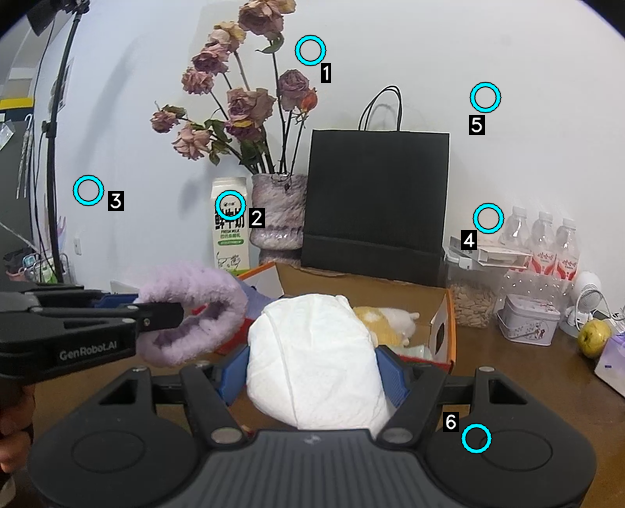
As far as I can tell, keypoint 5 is 414 millimetres from the camera.
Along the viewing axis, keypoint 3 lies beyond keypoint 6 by 919 millimetres.
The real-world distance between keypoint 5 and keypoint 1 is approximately 400 millimetres.
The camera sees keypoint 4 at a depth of 492 millimetres.
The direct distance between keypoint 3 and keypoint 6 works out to 1466 millimetres.
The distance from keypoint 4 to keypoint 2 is 506 millimetres.
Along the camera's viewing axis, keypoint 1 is 511 millimetres out.
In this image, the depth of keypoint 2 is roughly 525 millimetres.
